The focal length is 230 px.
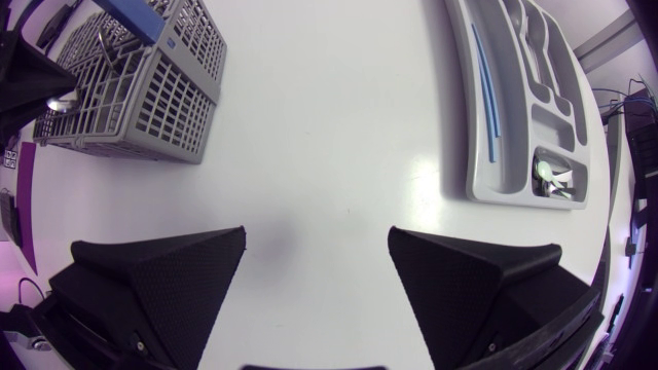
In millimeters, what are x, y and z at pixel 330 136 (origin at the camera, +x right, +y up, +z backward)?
(10, 35, -219)

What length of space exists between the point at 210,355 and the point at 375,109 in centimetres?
33.5

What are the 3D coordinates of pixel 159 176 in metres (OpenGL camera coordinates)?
(-0.177, -0.004, -0.216)

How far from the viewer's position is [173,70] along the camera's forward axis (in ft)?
0.477

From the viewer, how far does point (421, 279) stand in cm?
7.5

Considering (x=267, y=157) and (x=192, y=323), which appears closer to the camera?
(x=192, y=323)

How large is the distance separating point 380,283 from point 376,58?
23.3 centimetres

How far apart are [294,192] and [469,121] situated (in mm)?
193

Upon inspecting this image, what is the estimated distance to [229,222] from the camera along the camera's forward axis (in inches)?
8.26

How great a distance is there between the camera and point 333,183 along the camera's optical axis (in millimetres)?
213

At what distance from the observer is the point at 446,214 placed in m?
0.208

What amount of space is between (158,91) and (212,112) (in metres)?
0.085

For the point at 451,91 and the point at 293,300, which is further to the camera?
the point at 451,91

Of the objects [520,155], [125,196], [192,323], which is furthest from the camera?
[125,196]

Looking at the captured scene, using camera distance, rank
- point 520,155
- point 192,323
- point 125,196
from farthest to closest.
point 125,196 > point 520,155 > point 192,323

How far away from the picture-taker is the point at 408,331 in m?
0.193

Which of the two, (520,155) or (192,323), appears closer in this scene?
(192,323)

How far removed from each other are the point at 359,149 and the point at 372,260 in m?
0.105

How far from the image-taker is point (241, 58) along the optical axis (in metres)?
0.231

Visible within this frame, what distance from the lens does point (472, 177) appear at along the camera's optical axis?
0.182 meters

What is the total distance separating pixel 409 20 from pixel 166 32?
273mm

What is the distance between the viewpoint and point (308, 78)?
0.226 meters

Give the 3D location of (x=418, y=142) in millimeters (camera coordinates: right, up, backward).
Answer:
(99, 31, -217)
